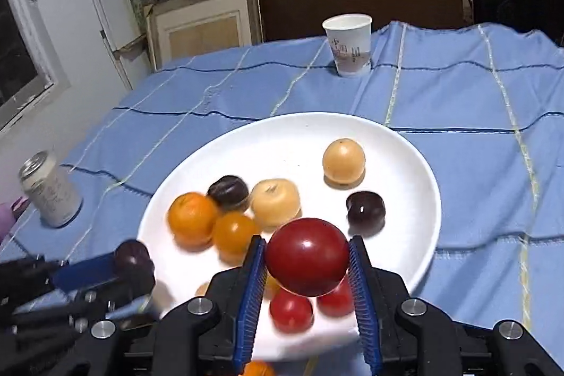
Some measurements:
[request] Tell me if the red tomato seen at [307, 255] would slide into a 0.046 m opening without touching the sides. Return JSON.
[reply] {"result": true}
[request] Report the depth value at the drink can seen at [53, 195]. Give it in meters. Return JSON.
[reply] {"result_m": 0.320}
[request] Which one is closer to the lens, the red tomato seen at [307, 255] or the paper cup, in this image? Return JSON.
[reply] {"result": "red tomato"}
